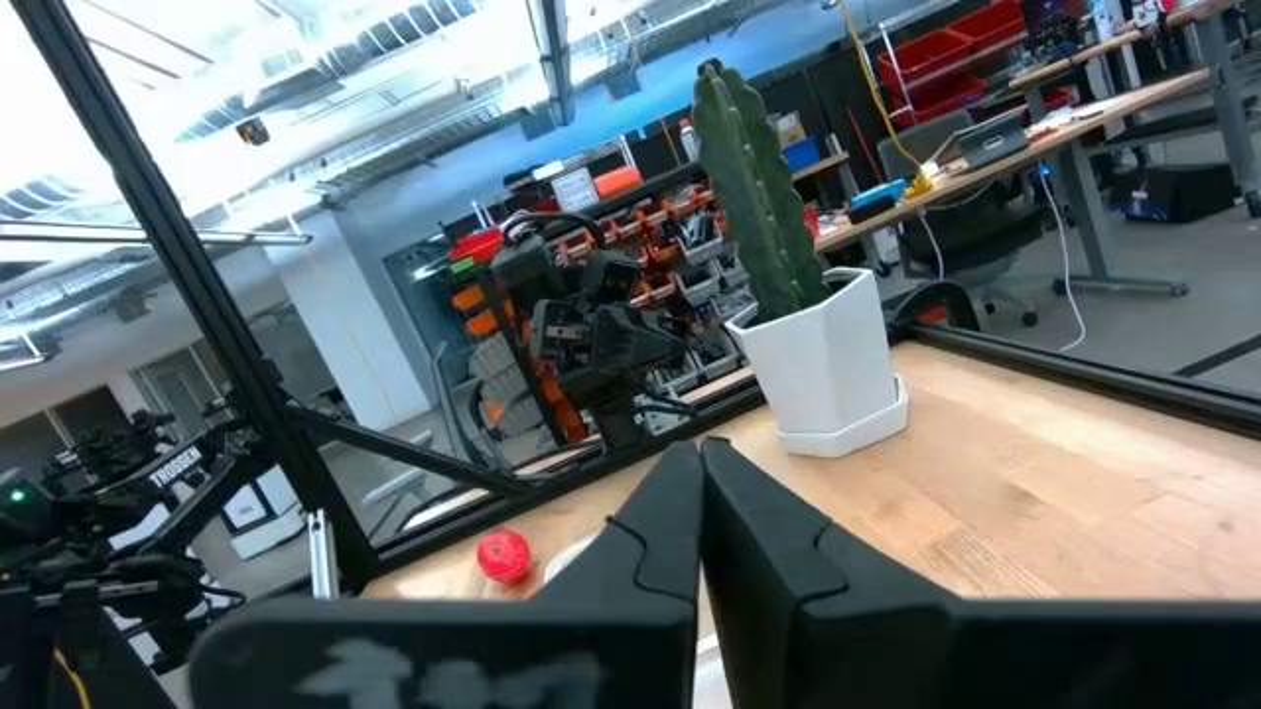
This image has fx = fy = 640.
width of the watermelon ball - 4.9 centimeters
